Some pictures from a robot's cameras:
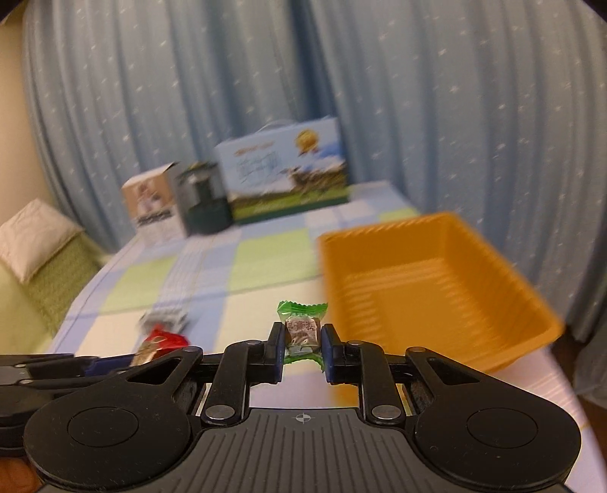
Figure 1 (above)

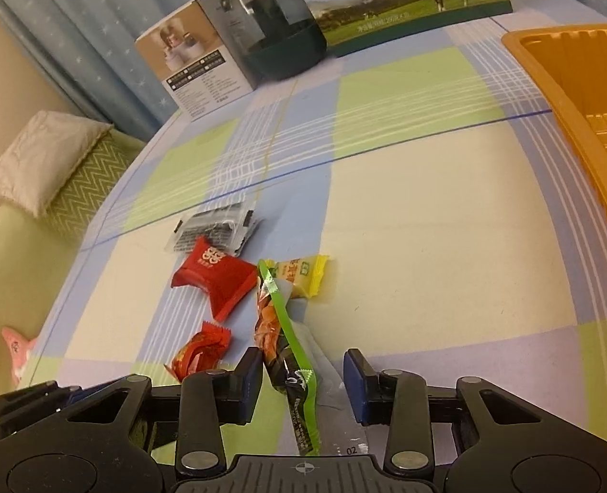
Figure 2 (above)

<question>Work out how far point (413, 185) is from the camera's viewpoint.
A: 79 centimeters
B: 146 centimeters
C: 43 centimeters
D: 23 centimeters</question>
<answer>D</answer>
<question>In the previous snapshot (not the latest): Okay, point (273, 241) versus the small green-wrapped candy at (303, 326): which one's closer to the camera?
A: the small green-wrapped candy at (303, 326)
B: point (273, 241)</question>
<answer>A</answer>
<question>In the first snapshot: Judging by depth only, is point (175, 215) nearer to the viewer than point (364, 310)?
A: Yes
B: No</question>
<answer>B</answer>
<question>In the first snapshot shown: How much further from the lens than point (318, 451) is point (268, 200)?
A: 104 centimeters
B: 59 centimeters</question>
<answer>B</answer>
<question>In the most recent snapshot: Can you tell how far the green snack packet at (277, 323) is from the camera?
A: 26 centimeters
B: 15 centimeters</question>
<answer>B</answer>
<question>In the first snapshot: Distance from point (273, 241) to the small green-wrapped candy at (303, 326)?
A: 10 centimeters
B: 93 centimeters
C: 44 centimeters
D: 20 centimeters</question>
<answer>C</answer>
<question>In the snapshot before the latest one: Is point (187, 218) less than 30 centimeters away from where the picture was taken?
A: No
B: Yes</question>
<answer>A</answer>
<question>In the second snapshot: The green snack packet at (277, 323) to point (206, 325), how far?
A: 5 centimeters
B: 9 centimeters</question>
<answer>B</answer>
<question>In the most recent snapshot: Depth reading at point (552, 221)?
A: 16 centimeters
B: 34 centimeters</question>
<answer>A</answer>
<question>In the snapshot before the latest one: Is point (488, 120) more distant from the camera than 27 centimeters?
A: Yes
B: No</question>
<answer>A</answer>
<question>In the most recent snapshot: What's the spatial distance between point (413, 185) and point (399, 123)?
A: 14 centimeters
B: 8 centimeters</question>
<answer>B</answer>
